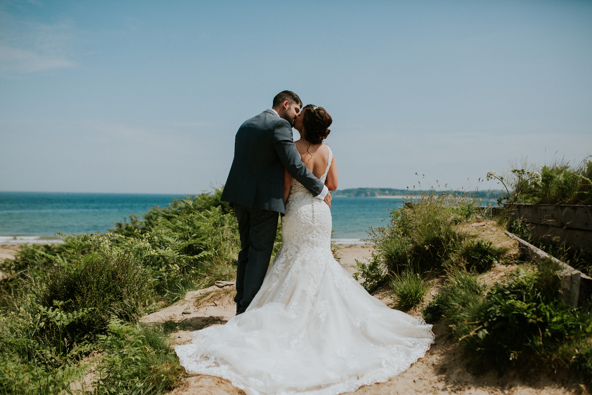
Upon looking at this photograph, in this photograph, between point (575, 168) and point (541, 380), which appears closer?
point (541, 380)

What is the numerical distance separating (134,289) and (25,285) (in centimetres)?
282

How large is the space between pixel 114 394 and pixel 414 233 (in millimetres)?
4230

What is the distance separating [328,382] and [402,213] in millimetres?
3745

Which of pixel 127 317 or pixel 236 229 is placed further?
pixel 236 229

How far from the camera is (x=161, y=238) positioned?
6.89 m

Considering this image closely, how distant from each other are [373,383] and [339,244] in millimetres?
15831

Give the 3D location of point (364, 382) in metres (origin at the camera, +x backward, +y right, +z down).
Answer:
(-2.88, 0.60, 1.62)

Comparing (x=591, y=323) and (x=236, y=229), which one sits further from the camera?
(x=236, y=229)

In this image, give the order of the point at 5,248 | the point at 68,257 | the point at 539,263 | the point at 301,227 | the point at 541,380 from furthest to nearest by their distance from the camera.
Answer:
the point at 5,248 → the point at 68,257 → the point at 301,227 → the point at 539,263 → the point at 541,380

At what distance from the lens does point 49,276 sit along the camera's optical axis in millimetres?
4422

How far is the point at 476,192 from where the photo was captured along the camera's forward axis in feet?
20.2

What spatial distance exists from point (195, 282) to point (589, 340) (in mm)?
5636

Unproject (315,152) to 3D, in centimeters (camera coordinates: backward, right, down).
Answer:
(-409, 24, -56)

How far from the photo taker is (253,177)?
12.9 ft

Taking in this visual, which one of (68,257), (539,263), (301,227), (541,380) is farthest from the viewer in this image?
(68,257)

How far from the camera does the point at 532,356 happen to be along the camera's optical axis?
8.43ft

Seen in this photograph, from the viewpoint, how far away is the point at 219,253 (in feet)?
23.3

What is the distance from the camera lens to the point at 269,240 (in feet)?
13.3

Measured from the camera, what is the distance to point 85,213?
48.3 m

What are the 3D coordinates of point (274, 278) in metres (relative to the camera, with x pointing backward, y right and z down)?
(-3.83, -0.25, 0.94)

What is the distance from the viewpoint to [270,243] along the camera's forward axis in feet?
13.5

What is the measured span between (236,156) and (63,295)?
9.30ft
